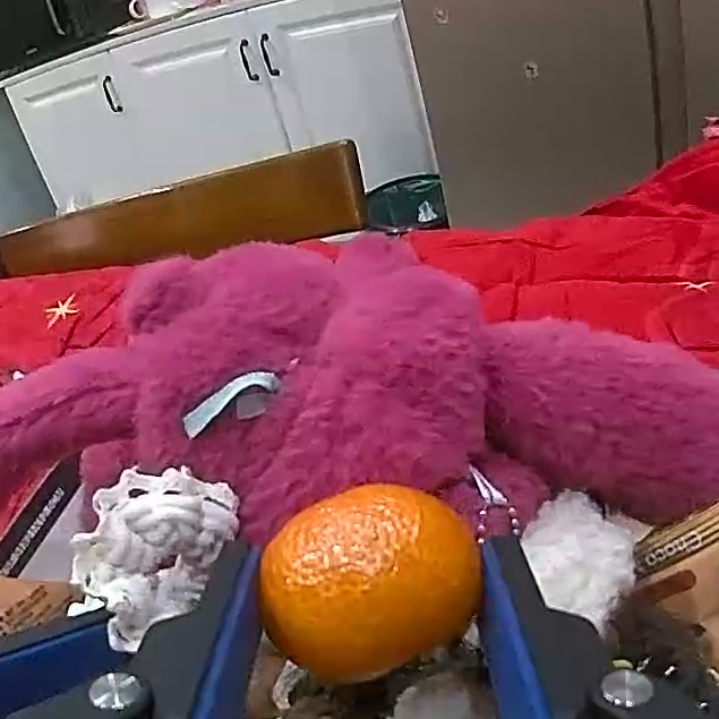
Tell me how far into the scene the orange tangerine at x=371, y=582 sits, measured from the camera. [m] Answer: 0.10 meters.
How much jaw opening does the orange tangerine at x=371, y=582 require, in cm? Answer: 4 centimeters.
